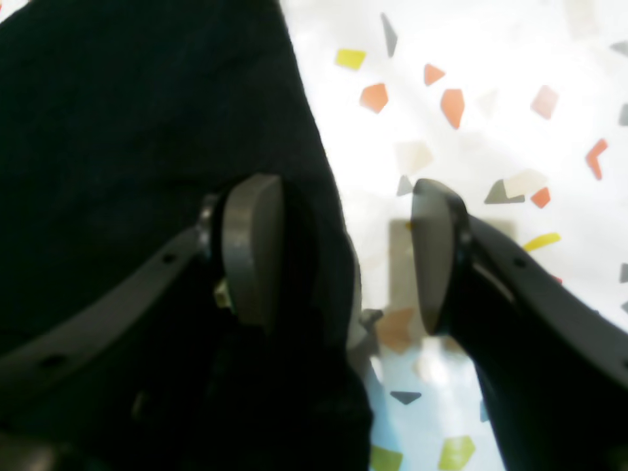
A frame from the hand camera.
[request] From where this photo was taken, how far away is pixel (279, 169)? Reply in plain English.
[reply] I'd estimate 11 cm.
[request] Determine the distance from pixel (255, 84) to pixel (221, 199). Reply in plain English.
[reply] Around 4 cm, point to point.
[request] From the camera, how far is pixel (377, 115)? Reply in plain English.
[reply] Roughly 11 cm.
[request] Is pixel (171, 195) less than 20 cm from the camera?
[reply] Yes
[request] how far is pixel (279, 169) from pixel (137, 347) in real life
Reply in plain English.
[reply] About 6 cm, straight-line.
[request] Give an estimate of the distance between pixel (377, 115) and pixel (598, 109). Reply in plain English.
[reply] My estimate is 6 cm.
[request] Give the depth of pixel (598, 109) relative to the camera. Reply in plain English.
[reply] 10 cm, roughly.
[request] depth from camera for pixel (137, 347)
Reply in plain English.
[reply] Close to 6 cm.
